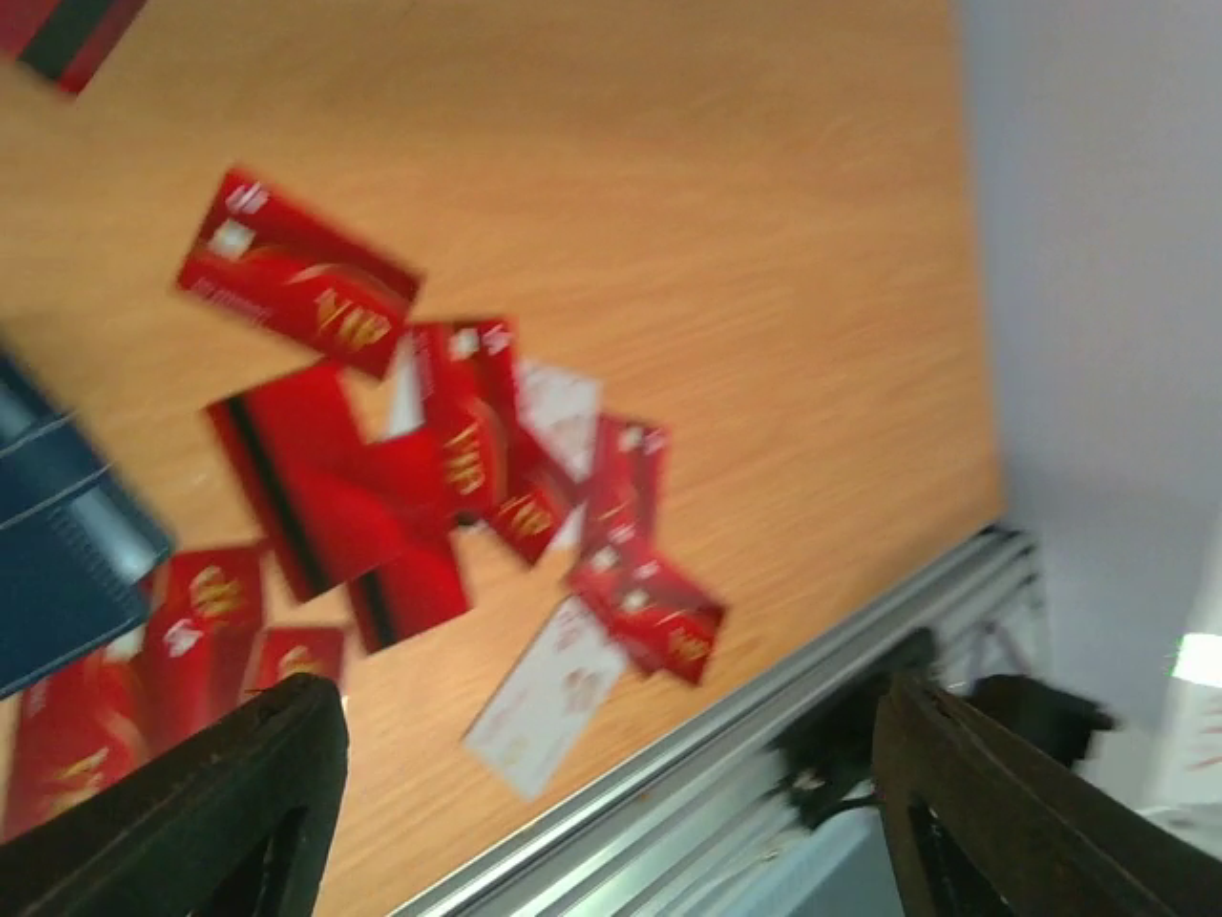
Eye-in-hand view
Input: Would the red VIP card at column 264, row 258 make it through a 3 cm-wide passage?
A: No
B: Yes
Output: A: No
